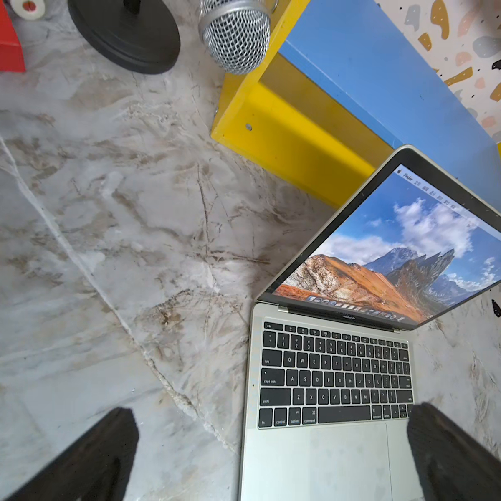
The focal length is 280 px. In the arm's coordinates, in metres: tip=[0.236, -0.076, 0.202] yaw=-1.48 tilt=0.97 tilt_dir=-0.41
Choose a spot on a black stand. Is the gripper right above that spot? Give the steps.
Black stand: pixel (130, 30)
Going straight down, the gripper lands at: (148, 388)
Gap right in the picture ≈ -0.067 m
Gap up in the picture ≈ 0.331 m
Picture right, in the arm's axes = (cos(yaw), sin(yaw)) = (cos(-1.48), sin(-1.48)) = (0.091, -0.996)
Picture up, in the arm's axes = (-sin(yaw), cos(yaw)) = (0.996, 0.091)
Move = gap right × picture right + gap up × picture up = -0.067 × (0.091, -0.996) + 0.331 × (0.996, 0.091) = (0.324, 0.097) m
Target = tip + move = (0.236, -0.076) + (0.324, 0.097) = (0.560, 0.021) m
Distance to move = √(0.324² + 0.097²) = 0.338 m
Lined up (within 0.02 m)? 0.338 ≥ 0.02, so no
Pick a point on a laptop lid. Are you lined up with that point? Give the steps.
Laptop lid: pixel (416, 246)
Going straight down, the gripper lands at: (148, 388)
Gap right in the picture ≈ 0.202 m
Gap up in the picture ≈ 0.120 m
Picture right, in the arm's axes = (cos(yaw), sin(yaw)) = (cos(-1.48), sin(-1.48)) = (0.091, -0.996)
Picture up, in the arm's axes = (-sin(yaw), cos(yaw)) = (0.996, 0.091)
Move = gap right × picture right + gap up × picture up = 0.202 × (0.091, -0.996) + 0.120 × (0.996, 0.091) = (0.138, -0.190) m
Target = tip + move = (0.236, -0.076) + (0.138, -0.190) = (0.374, -0.266) m
Distance to move = √(0.138² + (-0.190)²) = 0.235 m
Lined up (within 0.02 m)? 0.235 ≥ 0.02, so no
